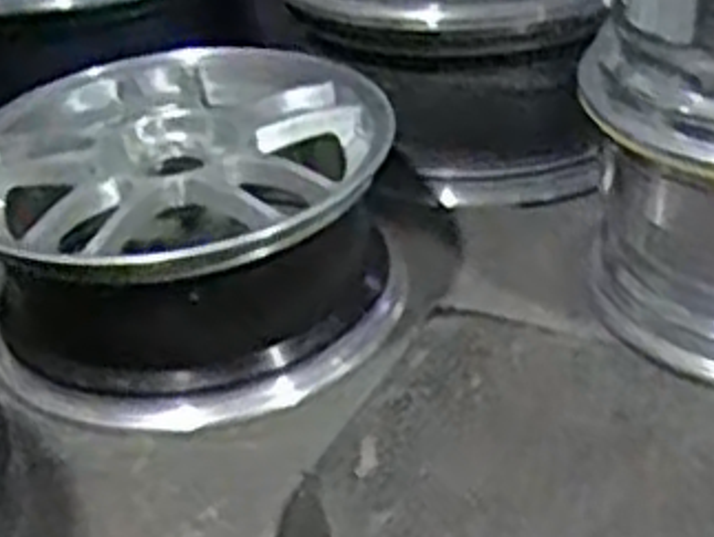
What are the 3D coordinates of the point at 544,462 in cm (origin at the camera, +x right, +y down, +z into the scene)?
(16.6, 17.2, 111.9)

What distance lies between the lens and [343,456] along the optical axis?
116.2cm

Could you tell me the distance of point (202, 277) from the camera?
1212 millimetres

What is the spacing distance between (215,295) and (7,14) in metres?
0.627

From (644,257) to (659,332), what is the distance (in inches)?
3.54

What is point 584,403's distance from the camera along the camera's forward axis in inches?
45.26

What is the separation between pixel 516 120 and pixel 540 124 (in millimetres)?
33

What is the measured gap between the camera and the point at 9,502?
0.965 metres

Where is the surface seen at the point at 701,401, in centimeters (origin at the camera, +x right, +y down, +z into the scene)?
(30.9, 11.9, 113.0)

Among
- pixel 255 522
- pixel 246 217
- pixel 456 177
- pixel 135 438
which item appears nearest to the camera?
pixel 255 522

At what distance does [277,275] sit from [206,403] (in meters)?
0.144

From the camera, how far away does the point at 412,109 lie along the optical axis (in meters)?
1.522

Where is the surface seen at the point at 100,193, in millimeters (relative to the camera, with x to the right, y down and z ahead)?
(-247, -73, 1229)

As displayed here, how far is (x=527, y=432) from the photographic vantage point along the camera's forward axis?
115.0cm

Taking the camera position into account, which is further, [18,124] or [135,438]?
[18,124]

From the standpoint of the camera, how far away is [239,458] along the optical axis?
117.7 cm

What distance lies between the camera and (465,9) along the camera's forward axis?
58.59 inches

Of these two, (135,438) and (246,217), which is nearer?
(135,438)

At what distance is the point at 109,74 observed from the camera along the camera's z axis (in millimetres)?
1490

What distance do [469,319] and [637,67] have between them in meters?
0.309

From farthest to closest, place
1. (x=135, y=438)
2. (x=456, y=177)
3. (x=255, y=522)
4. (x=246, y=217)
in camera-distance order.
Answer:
(x=456, y=177)
(x=246, y=217)
(x=135, y=438)
(x=255, y=522)

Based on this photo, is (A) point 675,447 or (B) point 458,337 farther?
(B) point 458,337

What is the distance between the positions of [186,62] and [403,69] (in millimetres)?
254
